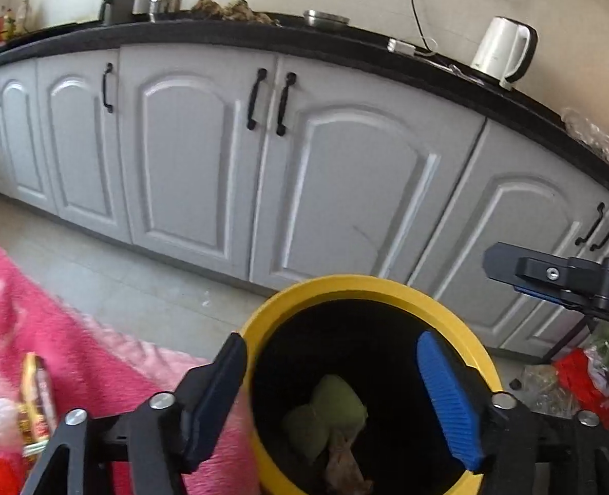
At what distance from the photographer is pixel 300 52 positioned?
1.572 feet

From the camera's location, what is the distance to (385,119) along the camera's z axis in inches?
20.84

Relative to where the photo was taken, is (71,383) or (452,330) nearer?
(71,383)

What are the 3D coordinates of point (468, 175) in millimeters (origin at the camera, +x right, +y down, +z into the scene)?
(316, -145, 549)

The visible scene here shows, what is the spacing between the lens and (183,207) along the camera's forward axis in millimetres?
763

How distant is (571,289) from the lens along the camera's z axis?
0.10 m

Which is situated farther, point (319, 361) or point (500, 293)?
point (500, 293)

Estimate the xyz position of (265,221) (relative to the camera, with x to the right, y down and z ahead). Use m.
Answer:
(-0.090, -0.062, 0.731)

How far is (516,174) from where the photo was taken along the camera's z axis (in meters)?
0.51

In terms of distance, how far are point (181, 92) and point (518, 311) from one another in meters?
1.00

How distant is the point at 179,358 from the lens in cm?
19.8

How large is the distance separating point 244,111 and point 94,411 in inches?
22.45

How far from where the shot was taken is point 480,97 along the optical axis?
440 millimetres

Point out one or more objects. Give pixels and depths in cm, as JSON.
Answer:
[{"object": "pale green crumpled scrap", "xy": [329, 418], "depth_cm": 40.1}, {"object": "pink blanket", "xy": [88, 346], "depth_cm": 17.5}]

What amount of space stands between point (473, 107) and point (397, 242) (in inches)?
13.31

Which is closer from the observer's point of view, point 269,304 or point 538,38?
point 269,304

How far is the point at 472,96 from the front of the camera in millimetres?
444

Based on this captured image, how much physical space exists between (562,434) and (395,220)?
0.62 m
